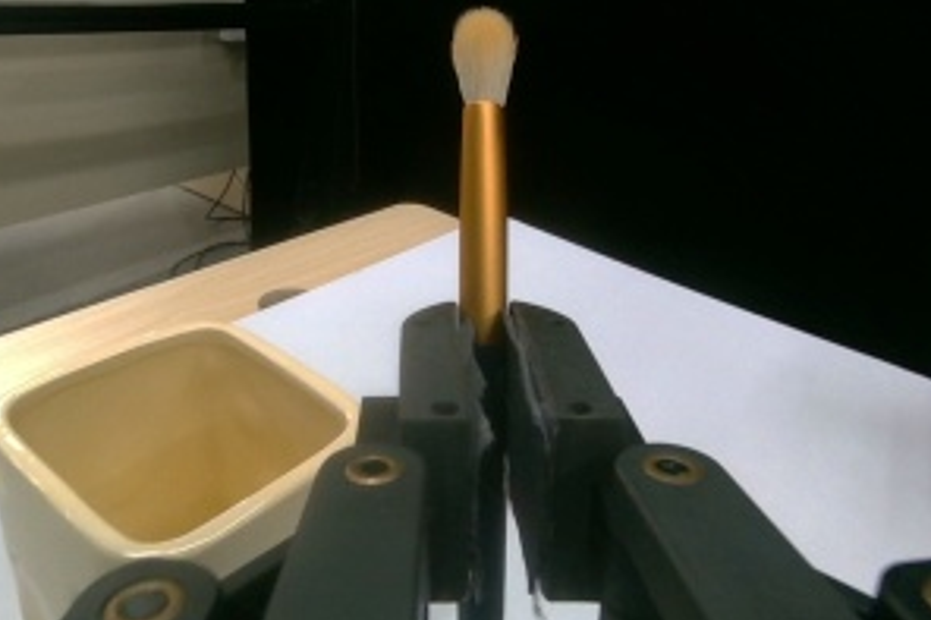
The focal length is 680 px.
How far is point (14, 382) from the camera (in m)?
0.384
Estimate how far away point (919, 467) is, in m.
0.400
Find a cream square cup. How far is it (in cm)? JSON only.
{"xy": [161, 445], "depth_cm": 23.2}
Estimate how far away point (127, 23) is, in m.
1.015
